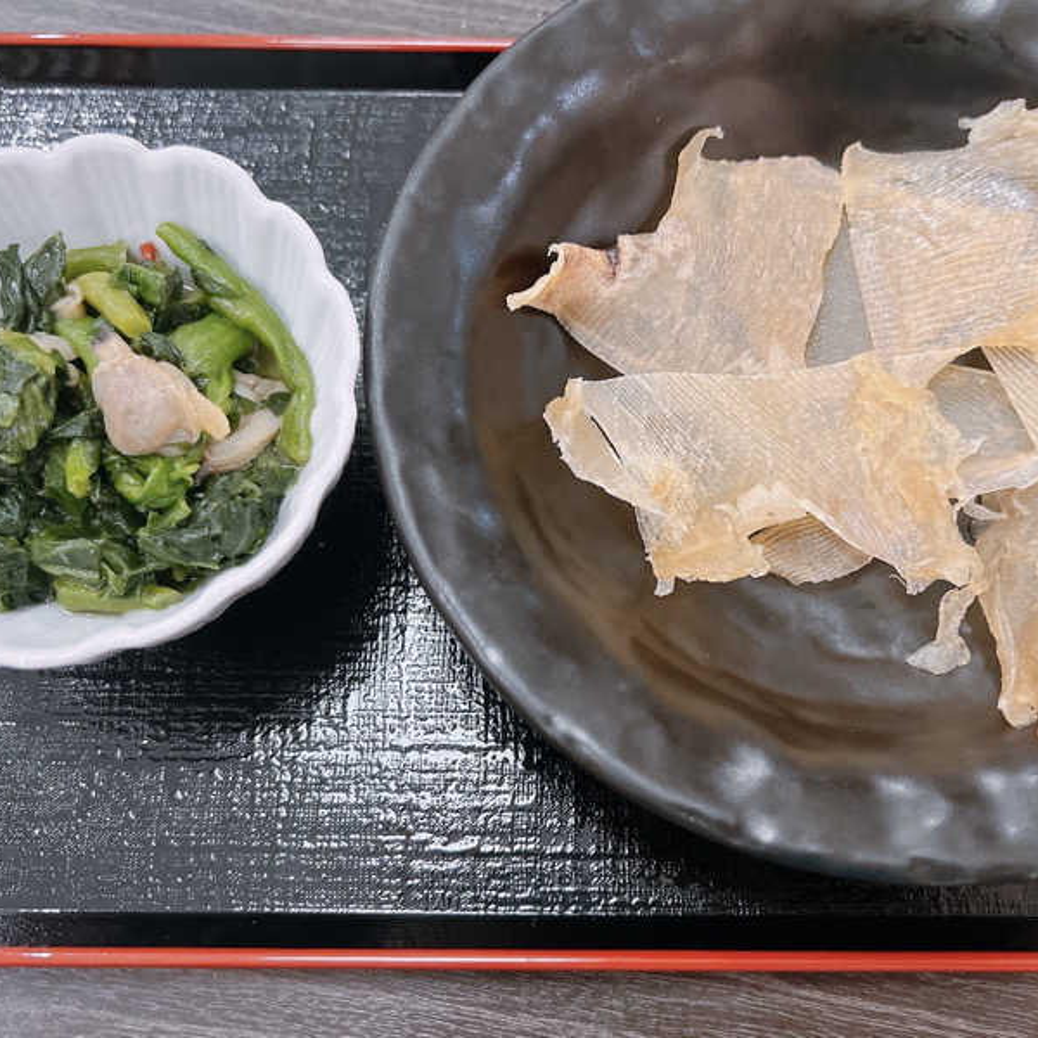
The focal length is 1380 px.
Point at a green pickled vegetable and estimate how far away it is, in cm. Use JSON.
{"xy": [260, 326], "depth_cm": 25.6}
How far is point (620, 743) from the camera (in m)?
0.215
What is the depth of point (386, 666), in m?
0.264
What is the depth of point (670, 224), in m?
0.253
